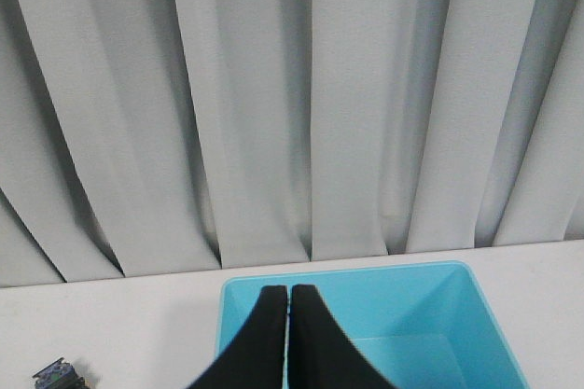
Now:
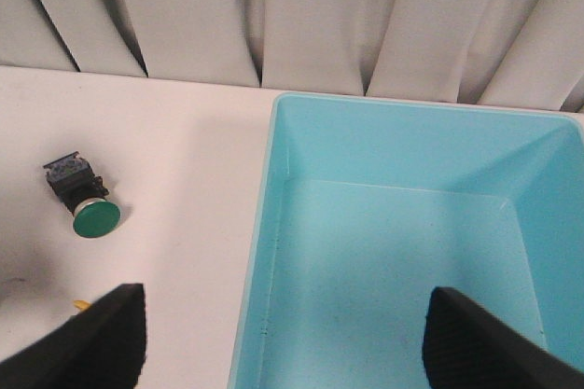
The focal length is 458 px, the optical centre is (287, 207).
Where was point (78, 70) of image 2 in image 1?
[65, 281]
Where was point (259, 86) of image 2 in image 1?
[220, 268]
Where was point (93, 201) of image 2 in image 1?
out of view
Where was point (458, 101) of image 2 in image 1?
[389, 252]
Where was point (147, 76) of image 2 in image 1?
[124, 277]
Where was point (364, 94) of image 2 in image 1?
[309, 260]
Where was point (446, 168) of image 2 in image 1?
[381, 316]
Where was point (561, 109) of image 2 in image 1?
[474, 246]
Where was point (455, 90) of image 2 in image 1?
[382, 246]
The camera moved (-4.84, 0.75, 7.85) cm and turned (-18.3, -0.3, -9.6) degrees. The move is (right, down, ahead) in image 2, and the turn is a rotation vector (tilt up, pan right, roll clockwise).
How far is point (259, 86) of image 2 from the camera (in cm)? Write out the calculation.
Same point in image 1: (220, 268)
Lens distortion: small
Corrected for the turn = (220, 268) rotated by (18.3, 0.3, 9.6) degrees = (225, 109)
Shift in x = 225 − 259 = -34 px
Pixels from centre = 225 − 287 = -62 px
Depth = (focal length × move right − pixels from centre × move ahead) ÷ shift = (458 × (-4.84) − (-62) × 7.85) ÷ (-34) = (-2216.72 − (-486.7)) ÷ (-34) = -1730.02 ÷ (-34) = 50.9 cm
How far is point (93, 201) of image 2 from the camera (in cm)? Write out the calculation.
Same point in image 1: out of view, so can't triangulate
Estimated depth ≈ 38.5 cm
